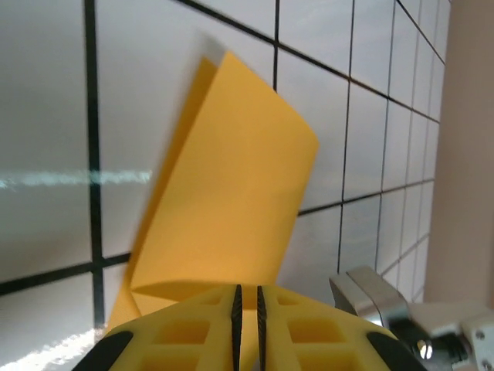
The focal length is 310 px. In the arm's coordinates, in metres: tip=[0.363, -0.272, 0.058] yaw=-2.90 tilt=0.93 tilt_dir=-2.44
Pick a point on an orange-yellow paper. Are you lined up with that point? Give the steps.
Orange-yellow paper: pixel (218, 220)
Going straight down, the gripper lands at: (159, 263)
Offset right in the image ≈ 0.033 m
Offset up in the image ≈ 0.012 m
Image right, in the arm's axes = (cos(yaw), sin(yaw)) = (cos(-2.90), sin(-2.90)) = (-0.971, -0.239)
Image up, in the arm's axes = (-sin(yaw), cos(yaw)) = (0.239, -0.971)
Move = offset right × image right + offset up × image up = 0.033 × (-0.971, -0.239) + 0.012 × (0.239, -0.971) = (-0.029, -0.020) m
Target = tip + move = (0.363, -0.272) + (-0.029, -0.020) = (0.334, -0.292) m
Length of the move = √((-0.029)² + (-0.020)²) = 0.035 m
Lined up (within 0.02 m)? 0.035 ≥ 0.02, so no
